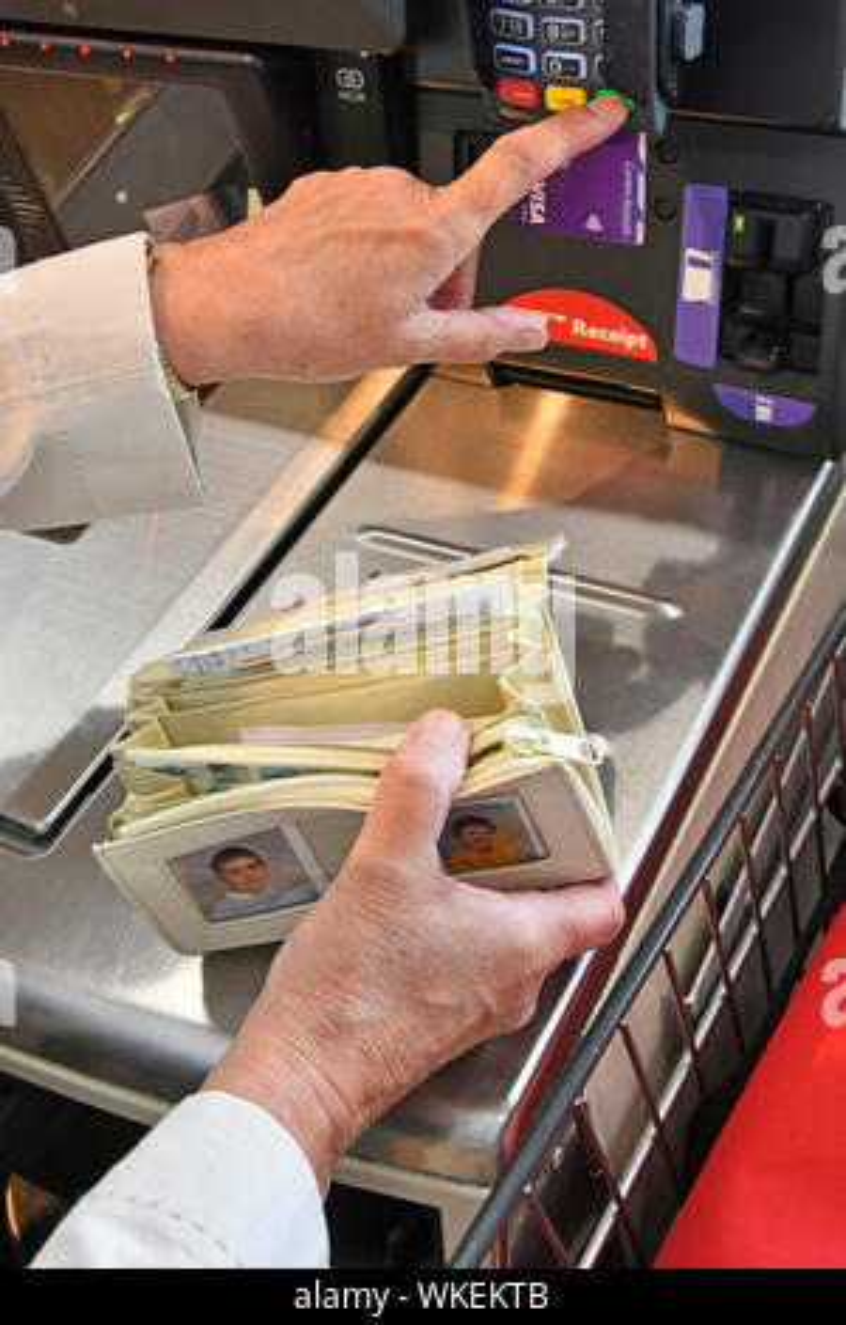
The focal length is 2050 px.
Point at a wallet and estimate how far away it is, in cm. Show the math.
Location: (325, 745)
Endpoints: (111, 824), (568, 683)
Span in the image = √((568 − 111)² + (824 − 683)²) = 478 px
Physical span ≈ 17.8 cm
Depth = focal length × physical span / span in the image = 2050 × 17.8 / 478 = 76.3 cm
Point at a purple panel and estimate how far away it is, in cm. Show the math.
Location: (700, 274)
Endpoints: (697, 367), (706, 184)
Span in the image = √((706 − 697)² + (367 − 184)²) = 183 px
Physical span ≈ 8.0 cm
Depth = focal length × physical span / span in the image = 2050 × 8.0 / 183 = 89.6 cm
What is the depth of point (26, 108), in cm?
97.7
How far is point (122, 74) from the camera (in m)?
0.920
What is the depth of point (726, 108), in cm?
83.2
